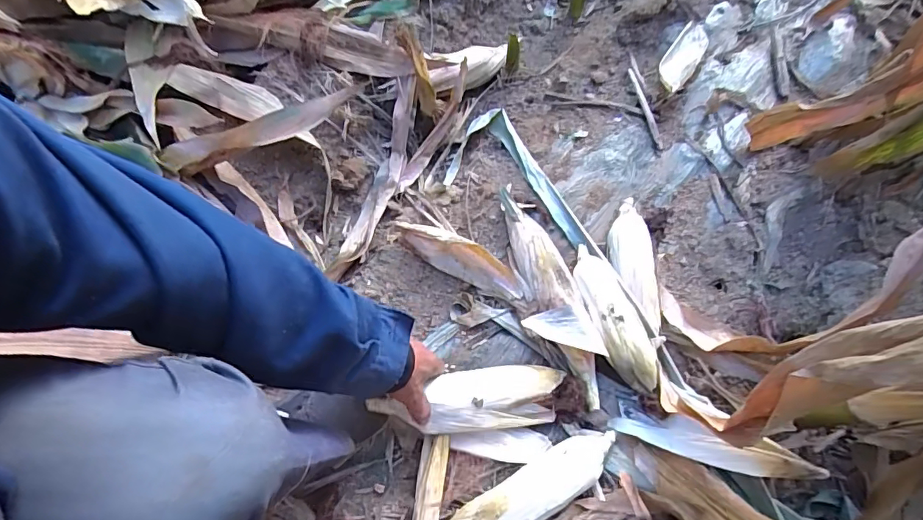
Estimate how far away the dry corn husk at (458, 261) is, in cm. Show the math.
Endpoints: (392, 224), (524, 289)
Physical size ≈ 23.3 cm
Size in pixels = √((524 - 392)² + (289 - 224)²) = 147 px
Focal length ≈ 480 px
Depth = focal length × physical size / size in pixels = 480 × 23.3 / 147 = 76.1 cm
